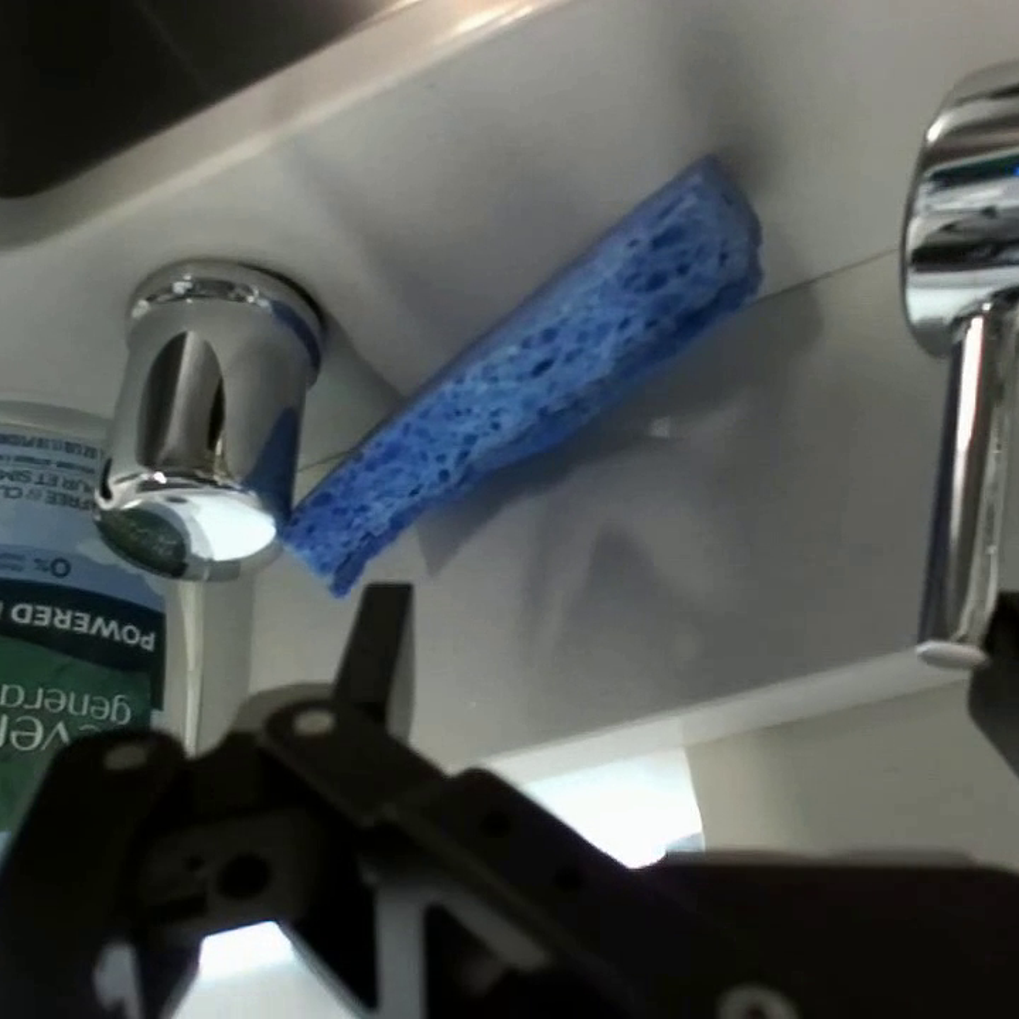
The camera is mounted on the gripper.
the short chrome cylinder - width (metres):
0.040
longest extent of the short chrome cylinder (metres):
0.073
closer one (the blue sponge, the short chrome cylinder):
blue sponge
